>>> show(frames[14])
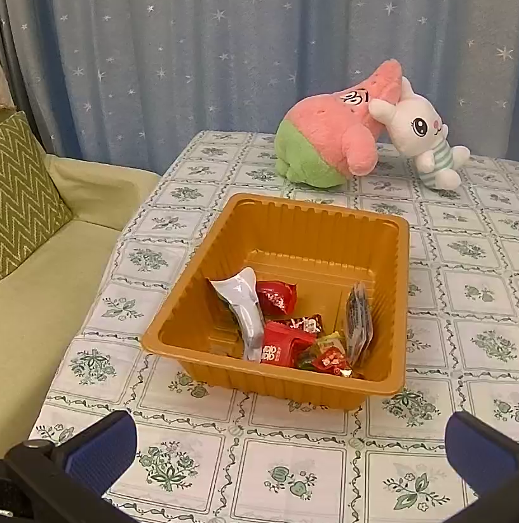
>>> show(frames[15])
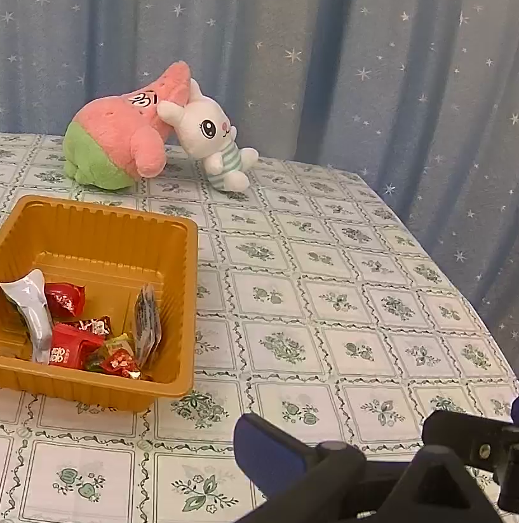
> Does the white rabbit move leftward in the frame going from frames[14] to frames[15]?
Yes.
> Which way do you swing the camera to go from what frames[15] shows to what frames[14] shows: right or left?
Left.
